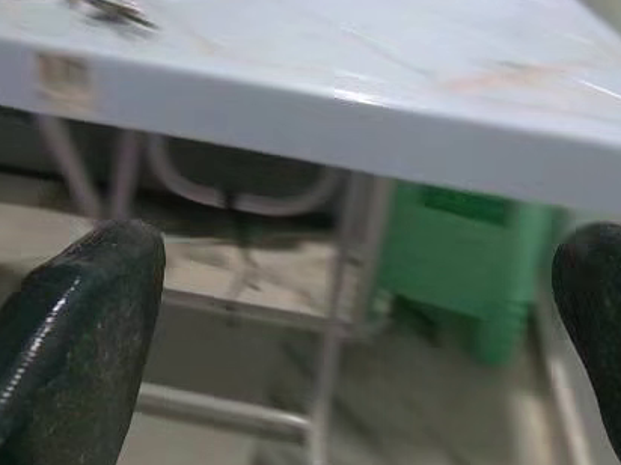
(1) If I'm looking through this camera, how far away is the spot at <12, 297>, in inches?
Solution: 2.8 inches
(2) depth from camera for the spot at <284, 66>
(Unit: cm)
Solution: 35.8 centimeters
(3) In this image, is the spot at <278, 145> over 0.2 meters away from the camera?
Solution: Yep
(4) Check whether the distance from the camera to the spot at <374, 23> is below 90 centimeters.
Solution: Yep
